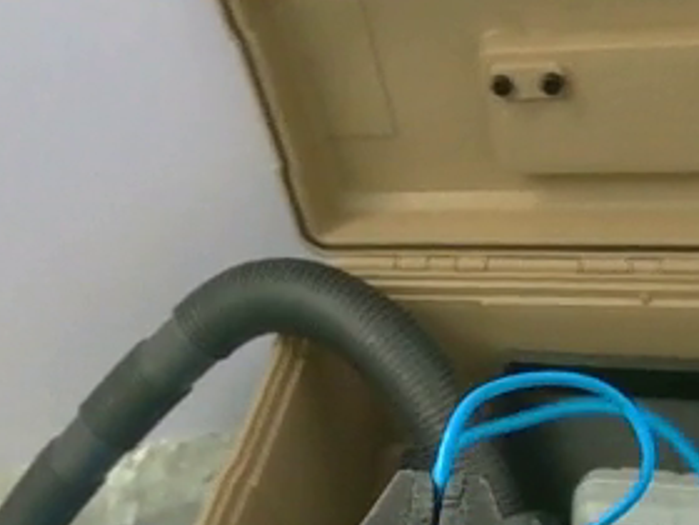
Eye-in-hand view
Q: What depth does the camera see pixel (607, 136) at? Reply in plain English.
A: Roughly 61.6 centimetres.
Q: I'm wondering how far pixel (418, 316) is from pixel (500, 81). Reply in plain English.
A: Around 16.6 centimetres.
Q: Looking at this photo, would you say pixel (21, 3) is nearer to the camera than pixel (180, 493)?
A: Yes
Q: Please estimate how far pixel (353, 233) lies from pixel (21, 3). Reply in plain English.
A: The distance is about 23.5 centimetres.
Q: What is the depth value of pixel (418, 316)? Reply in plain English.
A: Somewhere near 69.7 centimetres.
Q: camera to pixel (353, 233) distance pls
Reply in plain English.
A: It's roughly 71.3 centimetres from the lens.
